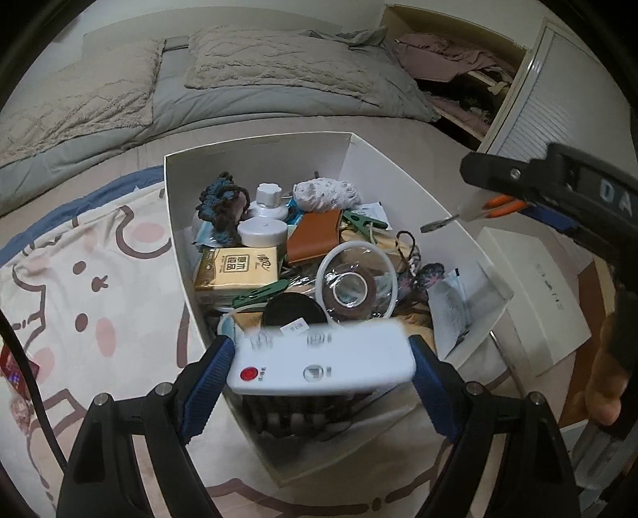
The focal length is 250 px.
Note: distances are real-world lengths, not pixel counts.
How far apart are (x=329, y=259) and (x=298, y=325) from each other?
0.191ft

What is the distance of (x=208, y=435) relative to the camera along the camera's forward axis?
163 millimetres

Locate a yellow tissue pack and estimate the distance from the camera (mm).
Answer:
(234, 270), 197 mm

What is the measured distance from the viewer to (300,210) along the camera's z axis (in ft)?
0.985

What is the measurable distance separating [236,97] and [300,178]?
0.431 meters

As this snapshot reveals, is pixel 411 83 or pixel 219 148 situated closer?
pixel 219 148

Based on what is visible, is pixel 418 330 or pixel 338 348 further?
pixel 418 330

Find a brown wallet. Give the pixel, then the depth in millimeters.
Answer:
(314, 238), 218 millimeters

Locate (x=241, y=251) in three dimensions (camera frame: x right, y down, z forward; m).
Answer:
(-0.069, -0.020, 0.216)

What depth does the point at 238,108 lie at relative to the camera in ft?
1.744

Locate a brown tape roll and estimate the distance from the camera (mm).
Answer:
[350, 289], 202 mm

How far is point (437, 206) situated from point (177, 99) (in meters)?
0.643

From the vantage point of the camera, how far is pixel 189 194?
0.247 meters

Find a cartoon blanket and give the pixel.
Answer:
[79,279]

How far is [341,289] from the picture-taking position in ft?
0.659

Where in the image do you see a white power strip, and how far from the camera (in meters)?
[319, 363], 0.102 meters

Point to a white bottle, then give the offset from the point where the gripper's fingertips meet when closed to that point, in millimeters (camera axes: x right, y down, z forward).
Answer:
[266, 199], offset (-56, -118, 132)

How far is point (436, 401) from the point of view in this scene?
72mm

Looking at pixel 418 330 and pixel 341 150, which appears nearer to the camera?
pixel 418 330

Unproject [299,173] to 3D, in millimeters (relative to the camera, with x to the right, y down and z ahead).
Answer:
(-24, -140, 326)

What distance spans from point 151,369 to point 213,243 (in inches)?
5.66

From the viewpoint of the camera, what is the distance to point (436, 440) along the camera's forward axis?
189mm

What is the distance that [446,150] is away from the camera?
72.1 cm
